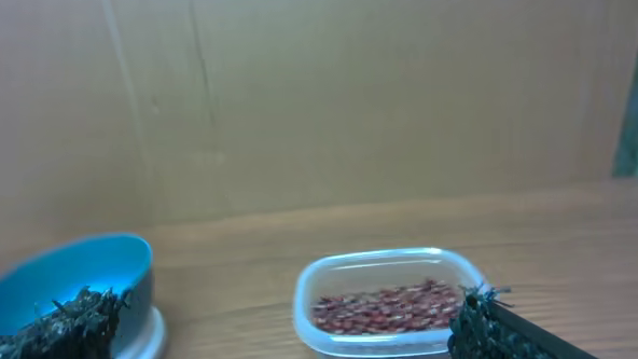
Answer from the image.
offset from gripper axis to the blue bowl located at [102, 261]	Left 220mm / down 181mm.
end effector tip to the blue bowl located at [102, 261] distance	383mm.
